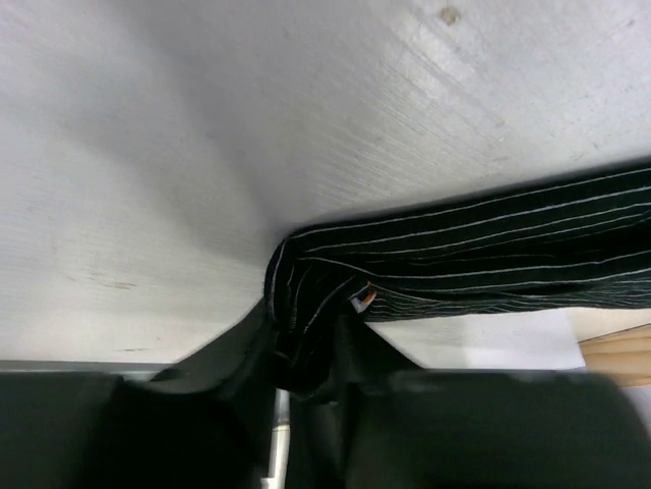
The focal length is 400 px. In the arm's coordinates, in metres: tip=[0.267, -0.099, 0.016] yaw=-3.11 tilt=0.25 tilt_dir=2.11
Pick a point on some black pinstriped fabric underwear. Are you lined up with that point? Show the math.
Black pinstriped fabric underwear: at (478, 255)
Spot straight below the gripper: (309, 295)
Offset right in the picture ≈ 0.056 m
Offset up in the picture ≈ 0.024 m
Picture right, in the arm's axes = (cos(yaw), sin(yaw)) = (cos(-3.11), sin(-3.11)) = (-1.000, -0.032)
Picture up, in the arm's axes = (-sin(yaw), cos(yaw)) = (0.032, -1.000)
Move = offset right * picture right + offset up * picture up = 0.056 * (-1.000, -0.032) + 0.024 * (0.032, -1.000) = (-0.055, -0.026) m
New position = tip + move = (0.267, -0.099) + (-0.055, -0.026) = (0.212, -0.125) m
Distance to move = sqrt((-0.055)^2 + (-0.026)^2) = 0.061 m
Lined up (within 0.02 m)? 0.061 >= 0.02, so no
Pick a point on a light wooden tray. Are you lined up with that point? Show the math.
Light wooden tray: at (620, 351)
Spot straight below the gripper: (309, 295)
Offset right in the picture ≈ 0.290 m
Offset up in the picture ≈ -0.242 m
Picture right, in the arm's axes = (cos(yaw), sin(yaw)) = (cos(-3.11), sin(-3.11)) = (-1.000, -0.032)
Picture up, in the arm's axes = (-sin(yaw), cos(yaw)) = (0.032, -1.000)
Move = offset right * picture right + offset up * picture up = 0.290 * (-1.000, -0.032) + (-0.242) * (0.032, -1.000) = (-0.298, 0.233) m
New position = tip + move = (0.267, -0.099) + (-0.298, 0.233) = (-0.031, 0.134) m
Distance to move = sqrt((-0.298)^2 + 0.233^2) = 0.378 m
Lined up (within 0.02 m)? 0.378 >= 0.02, so no
